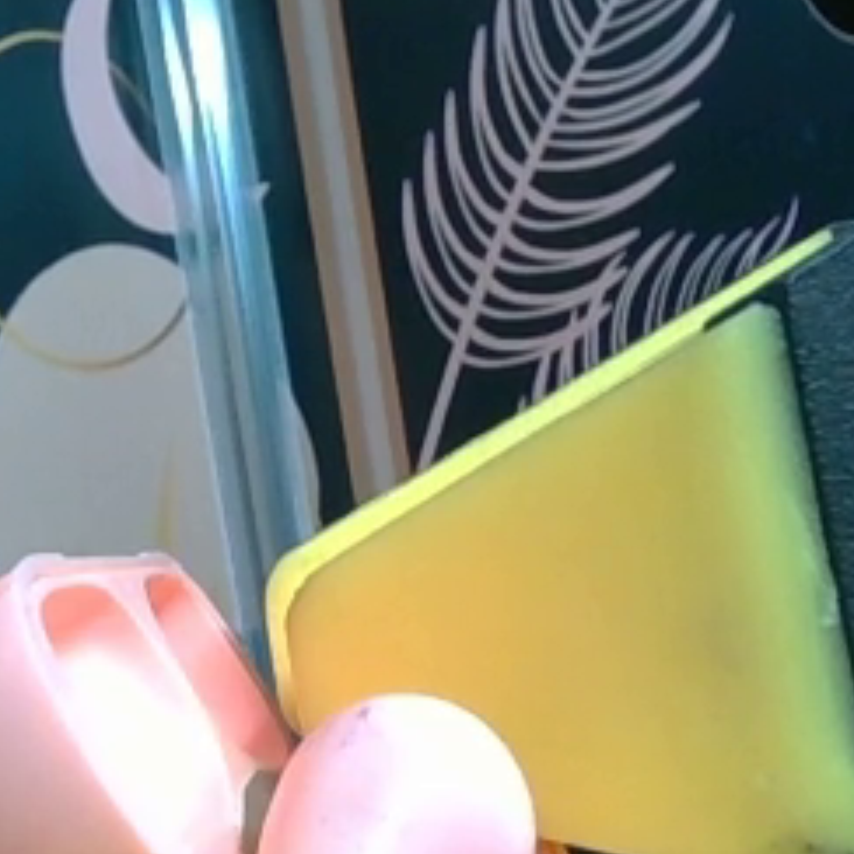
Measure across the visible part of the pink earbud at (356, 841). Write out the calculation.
True size ≈ 1.4 cm
Opposite edges: (260, 841), (533, 841)
Apparent size = 533 - 260 = 273 px
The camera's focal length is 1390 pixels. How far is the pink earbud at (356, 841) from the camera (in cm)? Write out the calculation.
Depth = focal length × true size / apparent size = 1390 × 1.4 / 273 = 7.1 cm
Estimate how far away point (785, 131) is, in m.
0.67
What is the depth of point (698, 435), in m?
0.08
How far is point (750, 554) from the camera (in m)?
0.08
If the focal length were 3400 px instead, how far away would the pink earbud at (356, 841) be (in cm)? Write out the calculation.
Depth = focal length × true size / apparent size = 3400 × 1.4 / 273 = 17.4 cm
